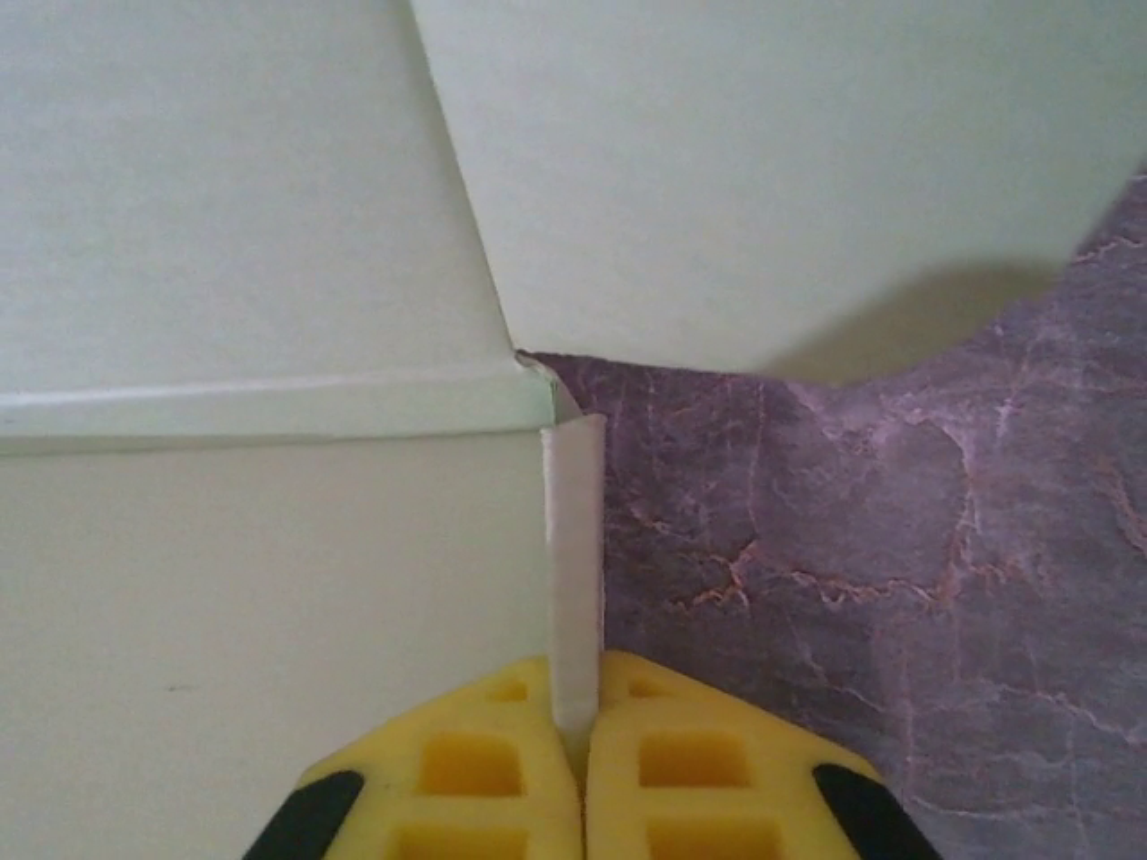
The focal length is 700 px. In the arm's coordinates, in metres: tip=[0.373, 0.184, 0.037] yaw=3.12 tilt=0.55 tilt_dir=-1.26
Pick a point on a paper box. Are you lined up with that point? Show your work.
Paper box: at (300, 502)
Going straight down, the gripper lands at: (605, 651)
Gap right in the image ≈ -0.053 m
Gap up in the image ≈ 0.023 m
Image right, in the arm's axes = (cos(yaw), sin(yaw)) = (cos(3.12), sin(3.12)) = (-1.000, 0.022)
Image up, in the arm's axes = (-sin(yaw), cos(yaw)) = (-0.022, -1.000)
Move = gap right × image right + gap up × image up = -0.053 × (-1.000, 0.022) + 0.023 × (-0.022, -1.000) = (0.052, -0.024) m
Target = tip + move = (0.373, 0.184) + (0.052, -0.024) = (0.425, 0.160) m
Length of the move = √(0.052² + (-0.024)²) = 0.057 m
Lined up (within 0.02 m)? 0.057 ≥ 0.02, so no
